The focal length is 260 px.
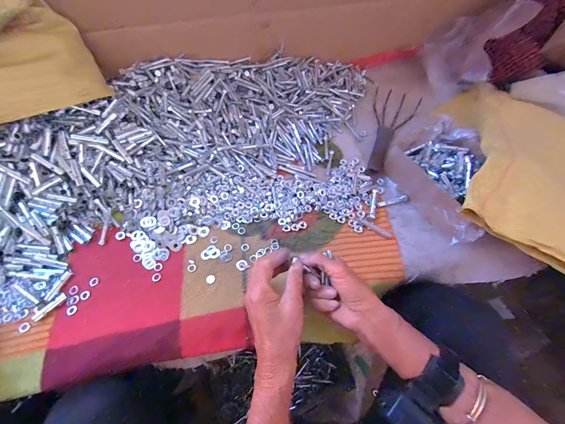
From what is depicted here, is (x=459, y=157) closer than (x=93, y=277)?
No

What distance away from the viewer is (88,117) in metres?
0.427

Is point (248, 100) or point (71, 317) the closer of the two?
point (71, 317)

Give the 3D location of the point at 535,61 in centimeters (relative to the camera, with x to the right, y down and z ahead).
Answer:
(45.9, -27.3, 46.9)

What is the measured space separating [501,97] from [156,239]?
0.696 meters

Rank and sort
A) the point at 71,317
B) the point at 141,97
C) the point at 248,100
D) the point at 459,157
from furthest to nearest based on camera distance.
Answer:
the point at 248,100
the point at 141,97
the point at 459,157
the point at 71,317

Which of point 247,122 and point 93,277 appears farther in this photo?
point 247,122

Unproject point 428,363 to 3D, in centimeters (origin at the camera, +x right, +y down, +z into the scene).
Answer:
(15.8, 16.4, 27.9)

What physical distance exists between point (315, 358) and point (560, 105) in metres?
0.715

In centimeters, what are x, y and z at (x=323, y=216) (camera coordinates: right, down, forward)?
(7.0, 0.8, 43.9)

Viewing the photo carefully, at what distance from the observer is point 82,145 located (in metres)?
0.414

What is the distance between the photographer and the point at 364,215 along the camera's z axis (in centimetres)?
43.9

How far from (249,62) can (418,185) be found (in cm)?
42.9

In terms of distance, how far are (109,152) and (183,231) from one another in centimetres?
18.1

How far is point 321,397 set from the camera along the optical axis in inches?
23.13

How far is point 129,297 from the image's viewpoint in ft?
1.213

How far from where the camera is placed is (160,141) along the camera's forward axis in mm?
474

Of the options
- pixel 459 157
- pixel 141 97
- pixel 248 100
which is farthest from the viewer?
pixel 248 100

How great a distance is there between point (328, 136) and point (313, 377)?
1.795ft

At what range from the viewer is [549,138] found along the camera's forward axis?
1.410ft

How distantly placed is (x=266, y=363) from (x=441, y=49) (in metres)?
0.677

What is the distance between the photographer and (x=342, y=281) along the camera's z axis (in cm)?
31.4

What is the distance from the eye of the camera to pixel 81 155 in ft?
1.351
